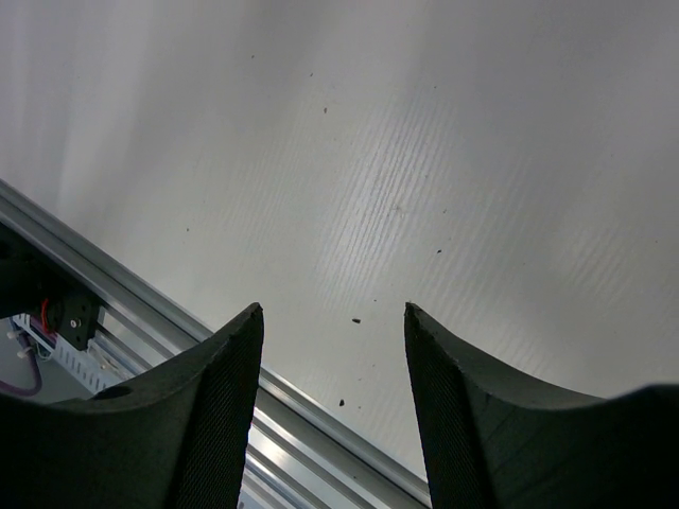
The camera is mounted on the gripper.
The distance between the lens and the spot at pixel (240,160) is thirty-two centimetres.
The z-distance from the camera to the spot at pixel (334,118) is twenty-eight centimetres.
Depth comparison of the spot at pixel (306,50) and the spot at pixel (242,333): the farther is the spot at pixel (306,50).
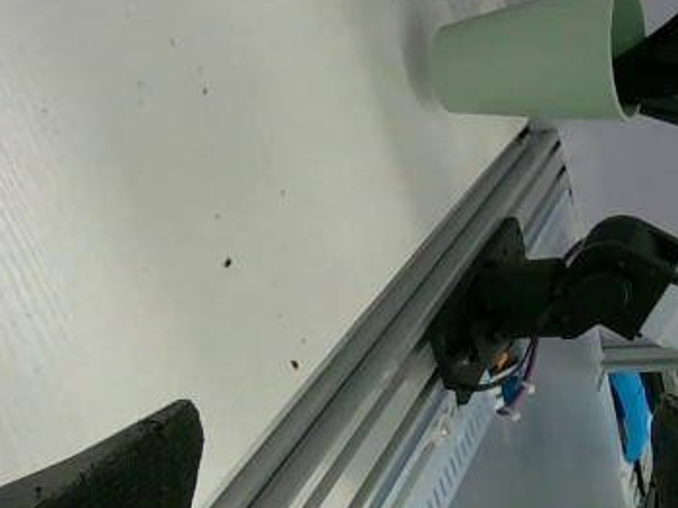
The distance between the lens and the spot at pixel (177,146) is thirty-five centimetres.
The z-distance from the camera to the spot at pixel (481,287) is fifty-eight centimetres.
Depth comparison of the spot at pixel (502,156) and the spot at pixel (336,448): the farther is the spot at pixel (502,156).
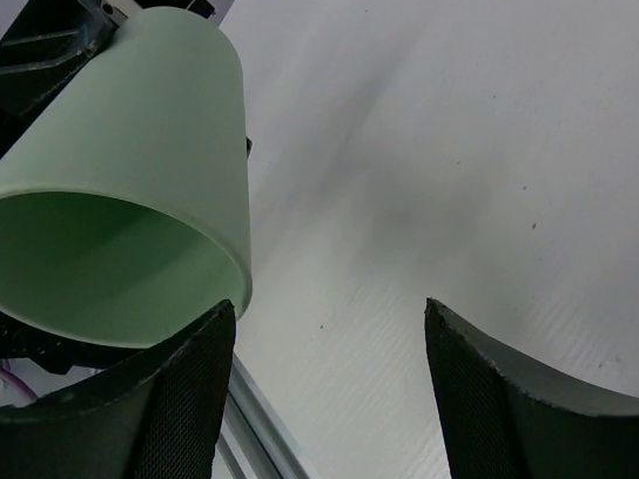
The distance between the lens and the spot at pixel (8,355) is thirty-seven centimetres.
The z-distance from the camera to the spot at pixel (72,170) is twelve centimetres.
Depth comparison of the spot at pixel (31,87) and the spot at pixel (142,395): the farther is the spot at pixel (31,87).
